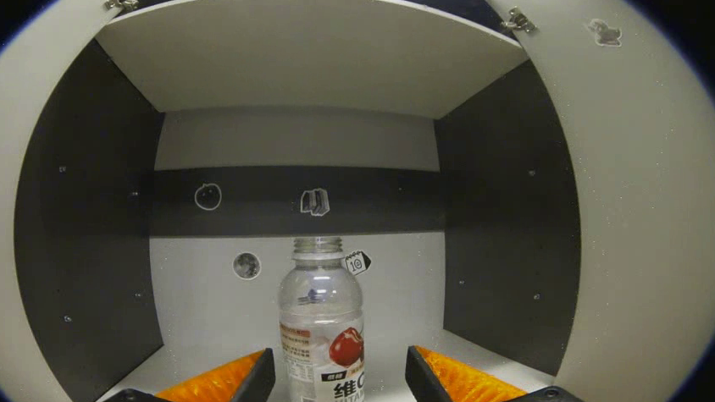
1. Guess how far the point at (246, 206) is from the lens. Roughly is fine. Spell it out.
Fourteen inches.
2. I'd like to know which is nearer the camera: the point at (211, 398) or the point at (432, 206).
The point at (211, 398).
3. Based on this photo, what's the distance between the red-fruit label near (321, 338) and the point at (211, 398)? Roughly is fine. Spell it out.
Three inches.
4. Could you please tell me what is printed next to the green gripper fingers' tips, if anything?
The gripper fingers are actually orange with dark tips, not green.
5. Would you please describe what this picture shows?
A clear, uncapped plastic bottle with a fruit label stands between two orange gripper fingers, in front of a cabinet-like space with white and dark panels and a few small stickers.
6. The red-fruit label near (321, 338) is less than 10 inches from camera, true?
Yep.
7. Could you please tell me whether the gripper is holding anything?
No, the gripper is open and does not appear to be holding anything.
